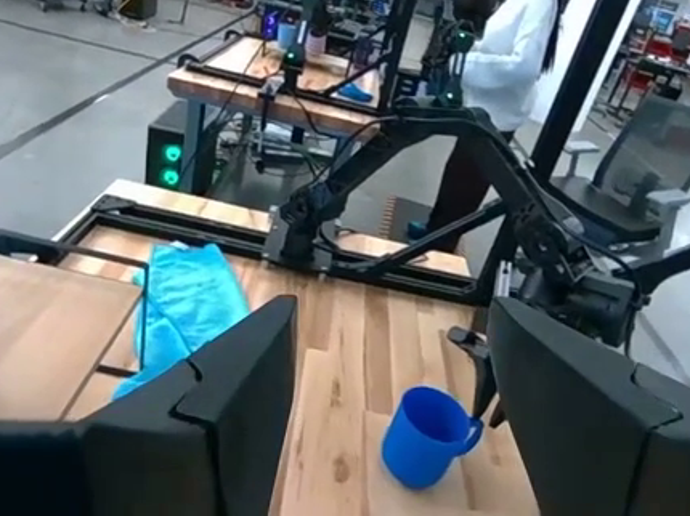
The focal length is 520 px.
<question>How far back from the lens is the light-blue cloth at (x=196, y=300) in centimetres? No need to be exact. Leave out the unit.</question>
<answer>82</answer>
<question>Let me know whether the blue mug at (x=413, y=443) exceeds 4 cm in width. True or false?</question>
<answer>true</answer>
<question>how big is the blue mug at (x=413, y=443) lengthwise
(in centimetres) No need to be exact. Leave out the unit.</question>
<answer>12</answer>
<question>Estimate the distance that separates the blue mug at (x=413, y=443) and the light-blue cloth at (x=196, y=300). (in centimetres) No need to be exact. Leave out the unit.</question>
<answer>41</answer>
